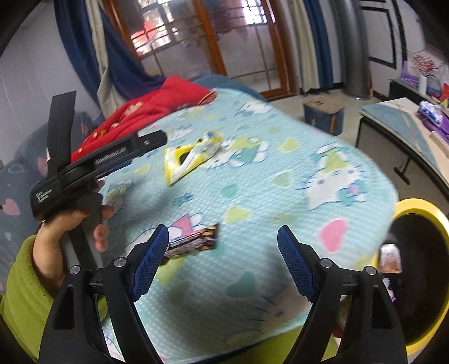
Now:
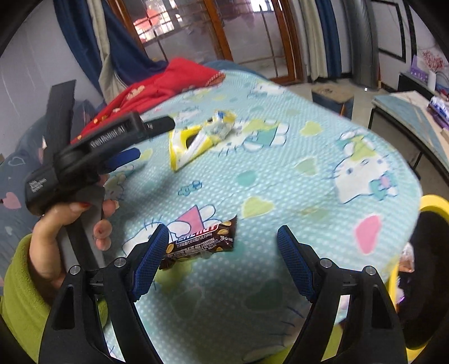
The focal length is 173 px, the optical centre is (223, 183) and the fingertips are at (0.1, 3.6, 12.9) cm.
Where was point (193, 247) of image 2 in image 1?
[184, 246]
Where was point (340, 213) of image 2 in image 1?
[307, 218]
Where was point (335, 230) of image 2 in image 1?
[301, 231]
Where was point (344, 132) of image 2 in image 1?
[320, 146]
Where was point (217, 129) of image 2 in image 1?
[206, 148]
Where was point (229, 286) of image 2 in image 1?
[213, 278]
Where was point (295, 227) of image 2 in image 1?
[267, 230]
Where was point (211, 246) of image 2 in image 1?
[198, 245]
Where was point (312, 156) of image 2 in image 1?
[288, 169]
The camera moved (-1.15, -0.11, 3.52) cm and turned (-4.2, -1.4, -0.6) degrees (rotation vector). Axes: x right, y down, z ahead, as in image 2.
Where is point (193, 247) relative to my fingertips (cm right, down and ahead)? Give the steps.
Match in image 1: (184, 246)
Lens distortion: too large to triangulate
Estimated depth ≈ 13.3 cm
Right of the camera ≈ -2.4 cm
Down from the camera ≈ 5.2 cm
Offset = (right, down, depth) - fingertips = (-2.4, 5.2, 13.3) - (0.1, 3.6, 12.9) = (-2.5, 1.6, 0.4) cm
Between the fingers? maybe
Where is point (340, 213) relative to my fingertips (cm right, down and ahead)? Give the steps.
Match in image 1: (307, 218)
Lens distortion: too large to triangulate
Estimated depth ≈ 12.0 cm
Right of the camera ≈ 10.0 cm
Down from the camera ≈ 2.5 cm
Offset = (right, down, depth) - fingertips = (10.0, 2.5, 12.0) - (0.1, 3.6, 12.9) = (9.9, -1.1, -0.9) cm
Between the fingers? no
